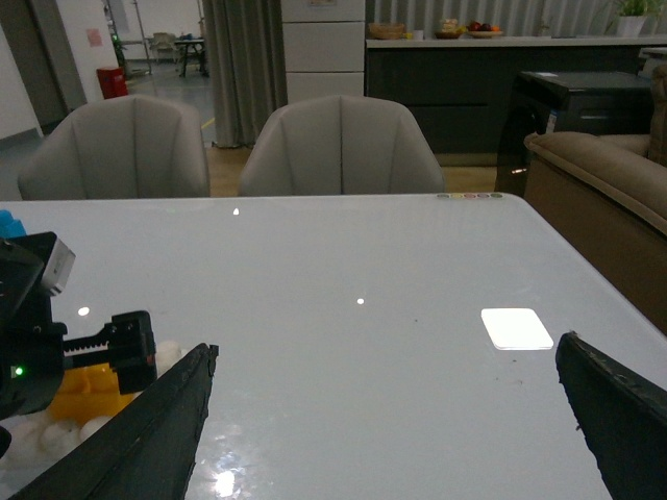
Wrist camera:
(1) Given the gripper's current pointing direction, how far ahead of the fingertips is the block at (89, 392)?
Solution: Approx. 6.6in.
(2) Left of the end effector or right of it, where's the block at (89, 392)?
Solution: For the block at (89, 392), it's left.
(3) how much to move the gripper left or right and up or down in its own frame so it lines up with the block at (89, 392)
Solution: Move 8.5in left and 8.2in down.
